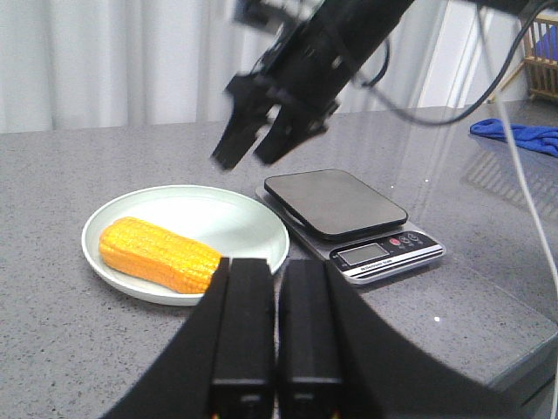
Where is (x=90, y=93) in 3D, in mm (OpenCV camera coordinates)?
(-298, -151, 677)

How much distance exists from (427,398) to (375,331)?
0.061 ft

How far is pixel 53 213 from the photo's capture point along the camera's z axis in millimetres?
472

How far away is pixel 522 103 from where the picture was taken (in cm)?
134.6

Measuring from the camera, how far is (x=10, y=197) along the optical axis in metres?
0.489

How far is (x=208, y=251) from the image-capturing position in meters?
0.381

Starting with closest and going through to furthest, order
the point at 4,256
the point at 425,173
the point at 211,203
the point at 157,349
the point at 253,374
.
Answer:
the point at 253,374 → the point at 157,349 → the point at 4,256 → the point at 211,203 → the point at 425,173

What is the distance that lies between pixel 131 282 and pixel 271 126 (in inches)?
7.32

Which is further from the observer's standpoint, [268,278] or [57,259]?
[57,259]

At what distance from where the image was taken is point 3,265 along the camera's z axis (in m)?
0.387

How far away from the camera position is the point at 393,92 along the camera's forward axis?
3.485 ft

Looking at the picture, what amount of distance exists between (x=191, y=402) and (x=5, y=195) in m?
0.526

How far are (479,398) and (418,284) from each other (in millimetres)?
398

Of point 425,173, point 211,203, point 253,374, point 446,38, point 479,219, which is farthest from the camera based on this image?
point 446,38

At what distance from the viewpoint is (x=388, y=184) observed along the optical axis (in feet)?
2.164

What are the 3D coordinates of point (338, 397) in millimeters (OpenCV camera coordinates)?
(10, 37, 77)

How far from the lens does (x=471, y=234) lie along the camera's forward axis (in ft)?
1.795

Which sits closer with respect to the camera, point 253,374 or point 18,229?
point 253,374

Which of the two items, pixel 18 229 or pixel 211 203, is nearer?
pixel 18 229

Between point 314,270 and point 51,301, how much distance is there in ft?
1.057

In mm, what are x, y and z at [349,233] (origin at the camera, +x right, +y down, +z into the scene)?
(74, 46, 454)

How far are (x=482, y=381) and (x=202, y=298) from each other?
0.327 metres

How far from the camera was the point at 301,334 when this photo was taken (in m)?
0.086
